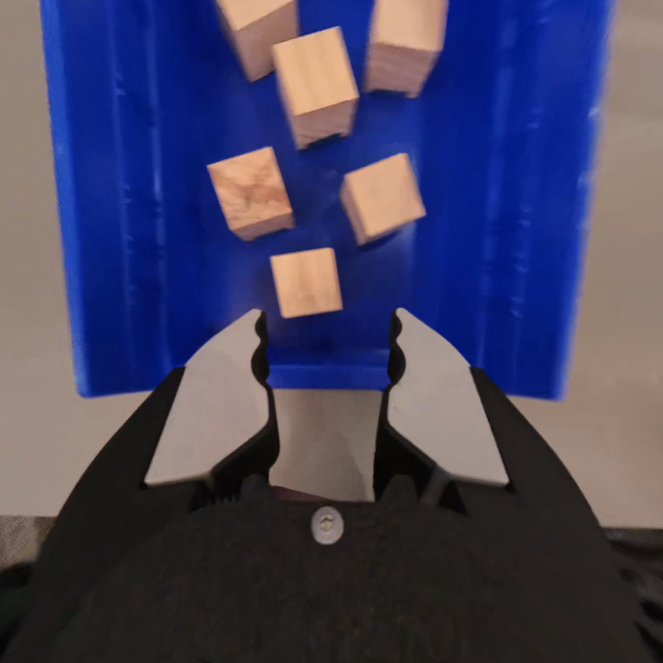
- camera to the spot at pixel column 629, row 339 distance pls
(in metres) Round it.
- approximately 0.24 metres
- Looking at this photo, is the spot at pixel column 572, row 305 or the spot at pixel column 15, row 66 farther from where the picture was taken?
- the spot at pixel column 15, row 66
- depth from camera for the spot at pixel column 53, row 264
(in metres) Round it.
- approximately 0.20 metres
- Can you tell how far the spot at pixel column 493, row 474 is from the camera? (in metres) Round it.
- approximately 0.06 metres
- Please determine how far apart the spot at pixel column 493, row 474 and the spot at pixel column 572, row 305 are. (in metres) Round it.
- approximately 0.11 metres
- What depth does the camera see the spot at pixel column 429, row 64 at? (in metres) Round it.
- approximately 0.17 metres
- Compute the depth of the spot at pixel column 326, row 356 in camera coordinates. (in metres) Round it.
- approximately 0.22 metres
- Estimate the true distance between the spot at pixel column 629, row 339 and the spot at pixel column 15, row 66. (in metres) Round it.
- approximately 0.51 metres
